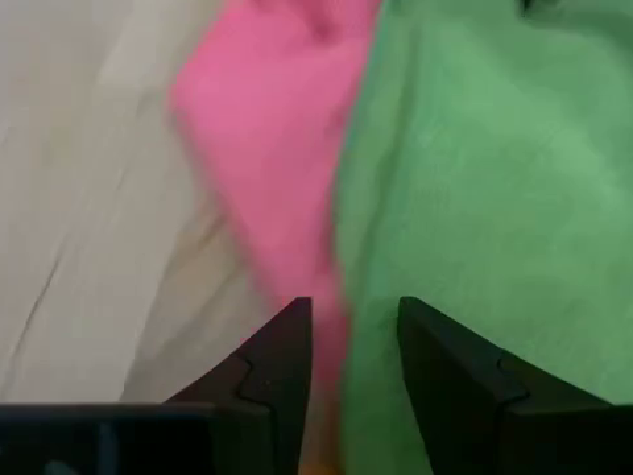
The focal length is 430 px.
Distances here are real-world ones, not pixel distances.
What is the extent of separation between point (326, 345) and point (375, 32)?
0.330 ft

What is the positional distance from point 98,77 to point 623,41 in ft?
0.584

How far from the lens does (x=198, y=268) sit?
11.9 centimetres

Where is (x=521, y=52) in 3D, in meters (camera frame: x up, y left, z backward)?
(0.062, -0.069, -0.142)

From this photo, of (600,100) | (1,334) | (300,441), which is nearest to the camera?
(300,441)

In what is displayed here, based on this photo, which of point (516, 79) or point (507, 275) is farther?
point (516, 79)

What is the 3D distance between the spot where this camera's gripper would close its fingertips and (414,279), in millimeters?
18

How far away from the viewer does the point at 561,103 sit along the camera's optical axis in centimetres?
13.6

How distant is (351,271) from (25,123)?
110 millimetres

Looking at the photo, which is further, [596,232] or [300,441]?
[596,232]

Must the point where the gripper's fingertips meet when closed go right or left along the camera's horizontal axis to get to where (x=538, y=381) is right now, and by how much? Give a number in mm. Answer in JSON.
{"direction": "right", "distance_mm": 22}

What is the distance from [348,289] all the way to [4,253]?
9.3 centimetres

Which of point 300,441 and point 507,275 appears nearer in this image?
point 300,441

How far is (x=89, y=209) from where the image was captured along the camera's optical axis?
12.3cm

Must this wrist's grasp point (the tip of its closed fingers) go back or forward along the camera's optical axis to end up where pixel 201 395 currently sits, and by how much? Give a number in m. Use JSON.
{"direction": "back", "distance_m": 0.049}

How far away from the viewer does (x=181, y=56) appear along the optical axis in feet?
0.490

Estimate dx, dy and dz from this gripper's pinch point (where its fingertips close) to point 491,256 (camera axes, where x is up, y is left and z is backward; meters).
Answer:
(0.014, -0.037, -0.009)

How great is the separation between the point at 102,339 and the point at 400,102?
0.350 ft

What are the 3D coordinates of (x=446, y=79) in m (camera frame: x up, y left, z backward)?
(0.050, -0.041, -0.134)

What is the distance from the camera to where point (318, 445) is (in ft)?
0.333

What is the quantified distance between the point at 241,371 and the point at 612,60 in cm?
15.7

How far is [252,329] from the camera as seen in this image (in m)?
0.114

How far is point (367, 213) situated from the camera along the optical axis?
0.392 feet

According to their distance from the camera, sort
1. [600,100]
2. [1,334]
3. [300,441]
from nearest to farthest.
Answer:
[300,441], [1,334], [600,100]

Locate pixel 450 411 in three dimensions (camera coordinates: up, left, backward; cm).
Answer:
(-3.1, -2.4, -7.6)

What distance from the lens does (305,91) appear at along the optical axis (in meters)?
0.134

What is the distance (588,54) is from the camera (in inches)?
5.61
